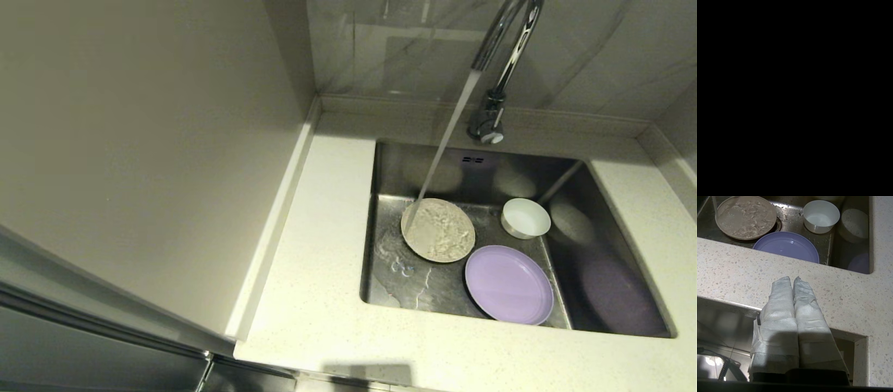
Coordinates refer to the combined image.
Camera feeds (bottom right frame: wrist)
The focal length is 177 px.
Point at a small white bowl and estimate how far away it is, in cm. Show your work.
Position in the image: (821, 216)
Edge pixels: (803, 217), (839, 217)
Apparent size = 839 - 803 = 36 px
Actual size ≈ 11.8 cm
Distance from the camera = focal length · actual size / apparent size = 177 · 11.8 / 36 = 58.0 cm
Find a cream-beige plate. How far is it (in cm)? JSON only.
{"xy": [746, 217], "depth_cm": 58.9}
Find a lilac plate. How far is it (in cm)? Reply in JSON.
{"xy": [787, 247], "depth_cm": 55.0}
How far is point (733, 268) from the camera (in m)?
0.263
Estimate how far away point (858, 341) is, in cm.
24.2
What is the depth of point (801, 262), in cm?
27.4
